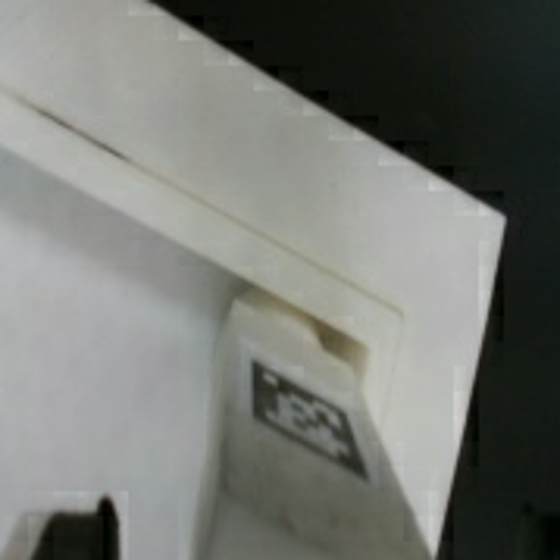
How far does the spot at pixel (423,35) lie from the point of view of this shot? Its depth is about 5.7 inches.
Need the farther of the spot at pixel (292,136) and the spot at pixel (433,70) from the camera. The spot at pixel (433,70) is more distant.
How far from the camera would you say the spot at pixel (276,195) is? I'd estimate 4.6 inches.
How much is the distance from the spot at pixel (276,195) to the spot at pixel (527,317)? 3.5 inches
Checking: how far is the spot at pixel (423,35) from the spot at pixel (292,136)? Close to 2.1 inches.
